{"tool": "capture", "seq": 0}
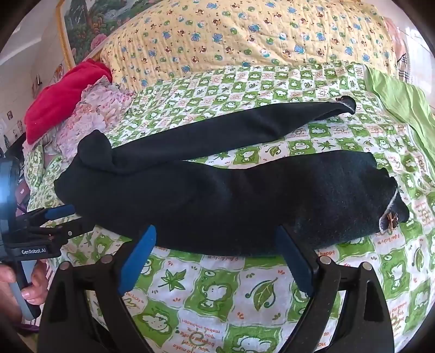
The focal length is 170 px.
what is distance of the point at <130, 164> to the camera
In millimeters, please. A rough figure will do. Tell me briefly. From the viewpoint of this photo, the point at <130, 164> is 264mm away.
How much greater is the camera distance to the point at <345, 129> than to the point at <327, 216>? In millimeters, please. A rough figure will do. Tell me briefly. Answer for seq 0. The front-to-back separation from the point at <327, 216> back to the point at <345, 129> is 96mm.
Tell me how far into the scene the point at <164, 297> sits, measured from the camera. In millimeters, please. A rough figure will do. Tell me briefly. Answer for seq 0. Along the camera's viewing axis, the point at <164, 297> is 120mm out.
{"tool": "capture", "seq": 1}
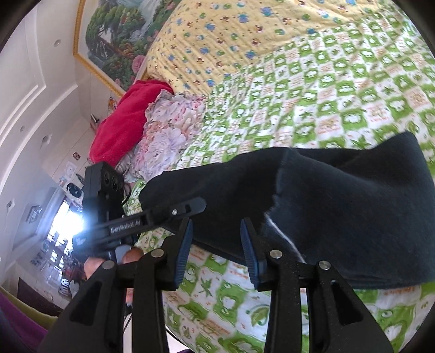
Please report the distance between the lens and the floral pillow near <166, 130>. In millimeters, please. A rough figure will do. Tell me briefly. Seen from the camera, the floral pillow near <166, 130> lies at a depth of 598mm.
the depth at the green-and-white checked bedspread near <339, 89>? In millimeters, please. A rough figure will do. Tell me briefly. In this image, the depth of the green-and-white checked bedspread near <339, 89> is roughly 203mm.
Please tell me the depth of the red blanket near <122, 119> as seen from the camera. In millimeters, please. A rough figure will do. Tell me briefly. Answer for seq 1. The camera is separated from the red blanket near <122, 119> by 602mm.
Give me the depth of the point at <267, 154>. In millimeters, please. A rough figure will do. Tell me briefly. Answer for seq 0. From the lens, the point at <267, 154> is about 235mm away.
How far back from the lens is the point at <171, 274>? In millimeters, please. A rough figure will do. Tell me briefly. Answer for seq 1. Measured from the camera, the point at <171, 274> is 65mm away.
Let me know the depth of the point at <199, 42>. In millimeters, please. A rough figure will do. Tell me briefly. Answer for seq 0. The point at <199, 42> is at a depth of 440mm.
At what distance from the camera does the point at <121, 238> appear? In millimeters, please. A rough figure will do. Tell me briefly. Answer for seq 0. The camera is separated from the point at <121, 238> by 166mm.
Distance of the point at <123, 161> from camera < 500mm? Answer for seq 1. No.
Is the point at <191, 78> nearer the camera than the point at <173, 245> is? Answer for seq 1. No.
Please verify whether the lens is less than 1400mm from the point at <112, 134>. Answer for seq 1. Yes.
